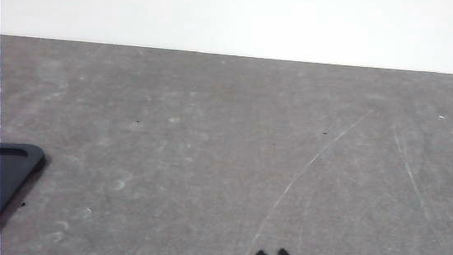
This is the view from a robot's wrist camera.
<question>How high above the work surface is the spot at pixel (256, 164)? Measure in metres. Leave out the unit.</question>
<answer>0.000</answer>
